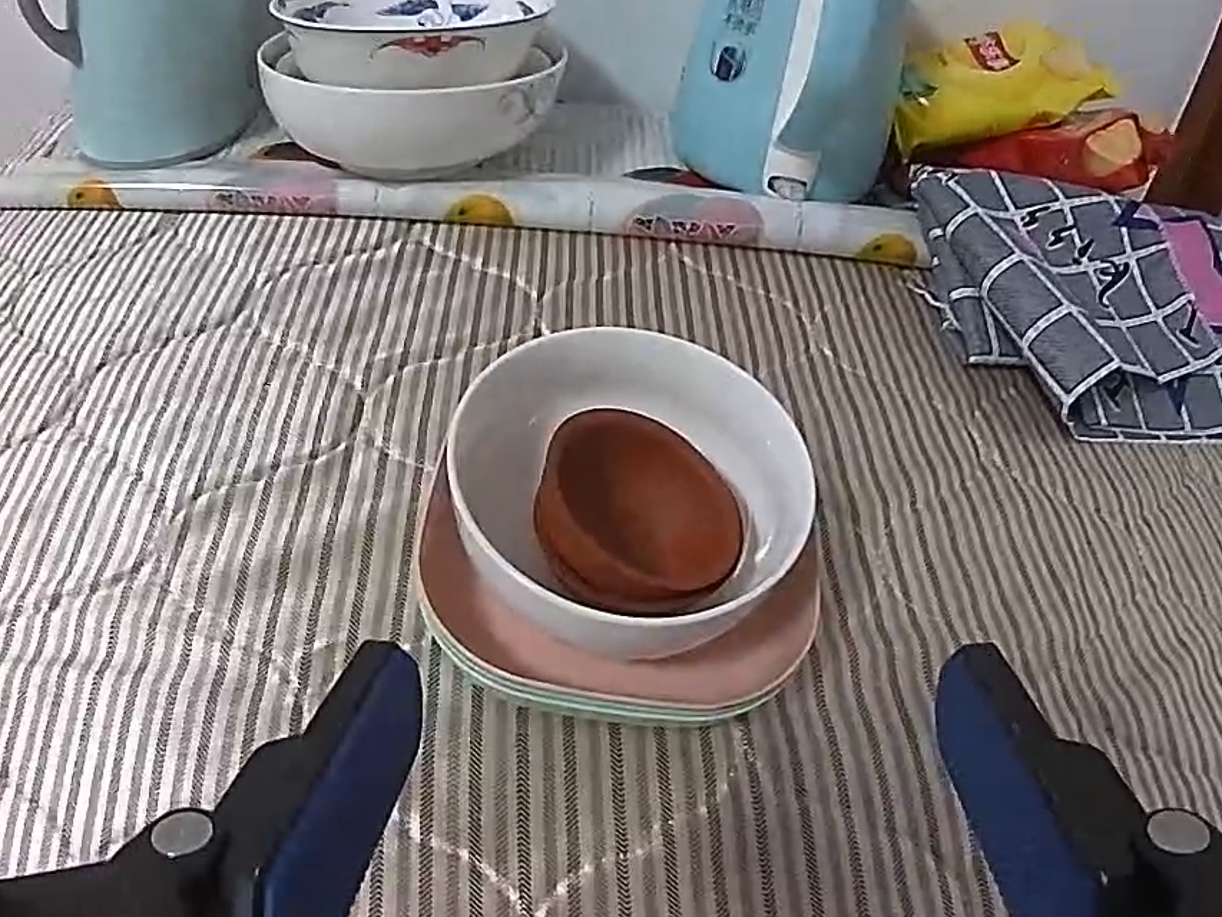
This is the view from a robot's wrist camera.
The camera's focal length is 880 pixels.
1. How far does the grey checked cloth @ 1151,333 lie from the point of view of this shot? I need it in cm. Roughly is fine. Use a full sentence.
From the lens, the grey checked cloth @ 1151,333 is about 49 centimetres away.
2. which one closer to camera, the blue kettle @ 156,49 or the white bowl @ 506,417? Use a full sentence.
When the blue kettle @ 156,49 and the white bowl @ 506,417 are compared by distance to the camera, the closer is the white bowl.
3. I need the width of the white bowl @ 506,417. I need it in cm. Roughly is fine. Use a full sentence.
To fit around the white bowl @ 506,417, the fingers should spread 12 centimetres.
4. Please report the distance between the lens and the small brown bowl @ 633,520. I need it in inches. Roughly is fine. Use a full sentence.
Along the camera's viewing axis, the small brown bowl @ 633,520 is 12 inches out.
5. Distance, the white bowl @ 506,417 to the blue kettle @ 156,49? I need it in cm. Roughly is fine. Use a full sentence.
The white bowl @ 506,417 and the blue kettle @ 156,49 are 37 centimetres apart.
